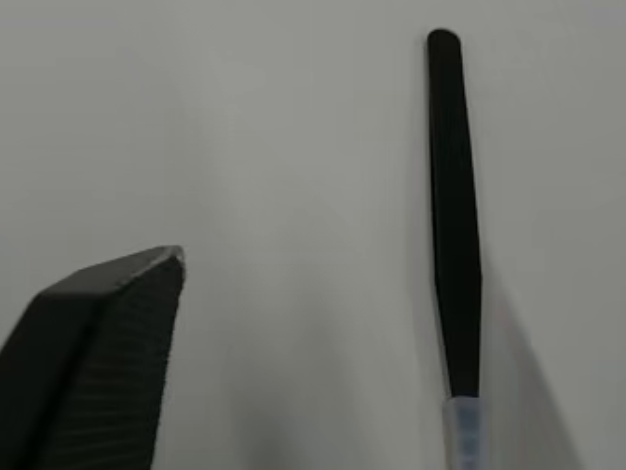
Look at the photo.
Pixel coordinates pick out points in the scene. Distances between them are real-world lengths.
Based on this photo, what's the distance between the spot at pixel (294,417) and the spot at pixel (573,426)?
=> 49 mm.
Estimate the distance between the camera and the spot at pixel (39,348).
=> 69 mm.
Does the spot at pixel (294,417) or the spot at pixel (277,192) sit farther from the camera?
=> The spot at pixel (277,192).
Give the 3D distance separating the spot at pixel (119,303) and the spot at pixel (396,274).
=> 75 mm.
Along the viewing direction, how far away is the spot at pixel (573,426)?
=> 129 mm.
